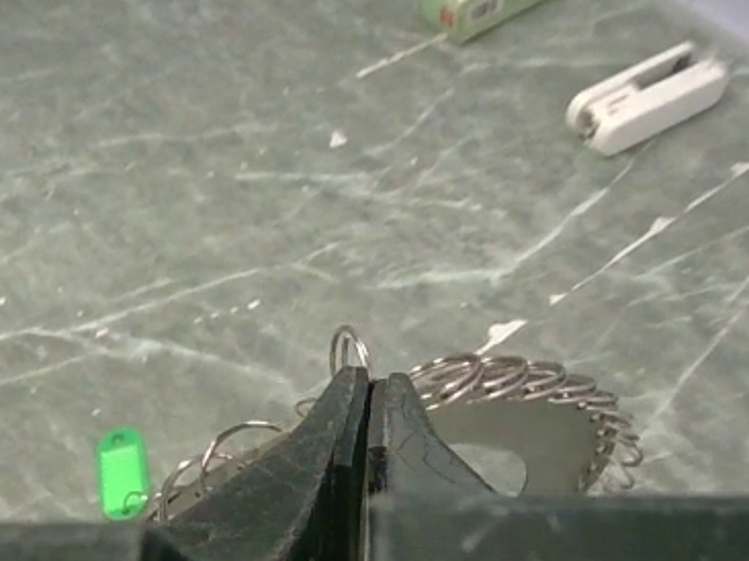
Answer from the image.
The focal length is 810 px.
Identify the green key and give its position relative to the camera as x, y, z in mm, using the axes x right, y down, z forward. -138, 79, 386
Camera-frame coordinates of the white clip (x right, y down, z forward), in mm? 130, -107, 485
